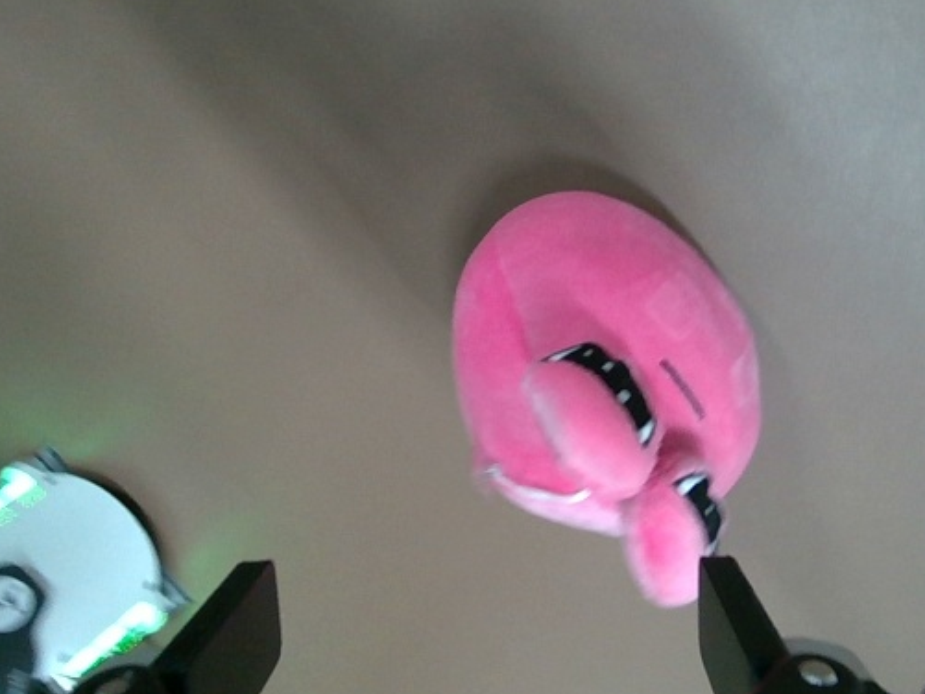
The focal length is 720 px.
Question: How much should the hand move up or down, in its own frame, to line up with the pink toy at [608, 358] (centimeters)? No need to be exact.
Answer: up 3 centimeters

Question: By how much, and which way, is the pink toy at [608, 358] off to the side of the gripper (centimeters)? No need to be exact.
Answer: right 4 centimeters

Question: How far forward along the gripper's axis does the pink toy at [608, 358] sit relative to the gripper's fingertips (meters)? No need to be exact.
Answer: approx. 0.12 meters

